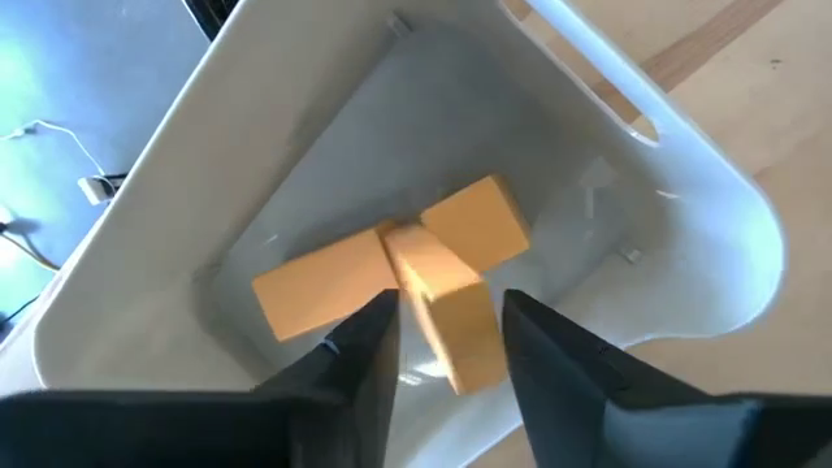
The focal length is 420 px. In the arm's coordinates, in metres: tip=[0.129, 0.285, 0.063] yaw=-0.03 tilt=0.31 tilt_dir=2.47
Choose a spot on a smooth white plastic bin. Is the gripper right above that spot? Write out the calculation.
Smooth white plastic bin: pixel (434, 103)
Spot straight below the gripper: (478, 271)
Offset right in the image ≈ -0.023 m
Offset up in the image ≈ 0.063 m
Image right, in the arm's axes = (cos(yaw), sin(yaw)) = (cos(-0.03), sin(-0.03)) = (1.000, -0.030)
Image up, in the arm's axes = (-sin(yaw), cos(yaw)) = (0.030, 1.000)
Move = offset right * image right + offset up * image up = -0.023 * (1.000, -0.030) + 0.063 * (0.030, 1.000) = (-0.021, 0.064) m
Goal = tip + move = (0.129, 0.285) + (-0.021, 0.064) = (0.108, 0.349) m
Length of the move = sqrt((-0.021)^2 + 0.064^2) = 0.067 m
Lined up (within 0.02 m)? 0.067 >= 0.02, so no
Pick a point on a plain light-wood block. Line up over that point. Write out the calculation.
Plain light-wood block: pixel (321, 285)
Spot straight below the gripper: (478, 271)
Offset right in the image ≈ -0.063 m
Offset up in the image ≈ -0.010 m
Image right, in the arm's axes = (cos(yaw), sin(yaw)) = (cos(-0.03), sin(-0.03)) = (1.000, -0.030)
Image up, in the arm's axes = (-sin(yaw), cos(yaw)) = (0.030, 1.000)
Move = offset right * image right + offset up * image up = -0.063 * (1.000, -0.030) + (-0.010) * (0.030, 1.000) = (-0.063, -0.008) m
Goal = tip + move = (0.129, 0.285) + (-0.063, -0.008) = (0.066, 0.277) m
Length of the move = sqrt((-0.063)^2 + (-0.008)^2) = 0.064 m
Already lined up (within 0.02 m)? 0.064 >= 0.02, so no
